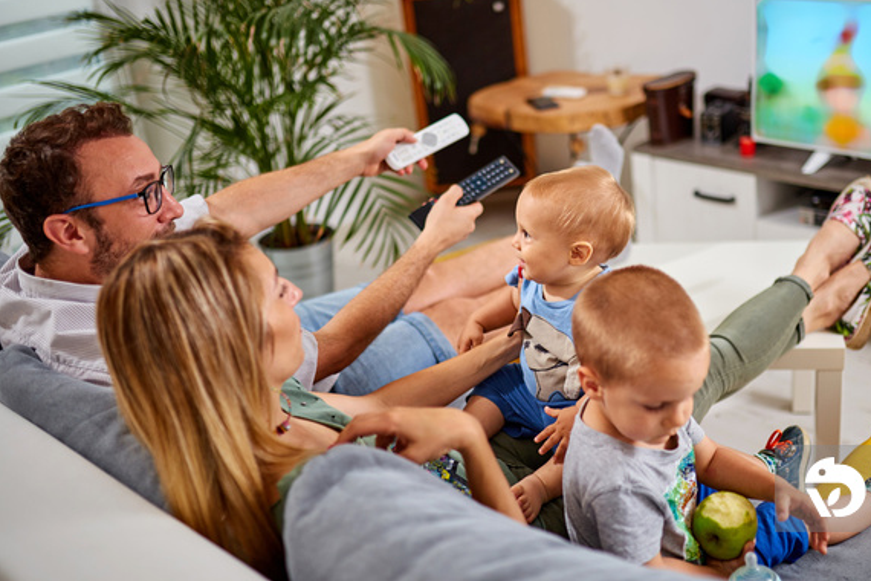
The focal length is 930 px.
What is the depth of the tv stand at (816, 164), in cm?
286.7
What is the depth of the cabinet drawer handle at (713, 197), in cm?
303.0
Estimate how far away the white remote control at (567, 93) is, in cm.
336.9
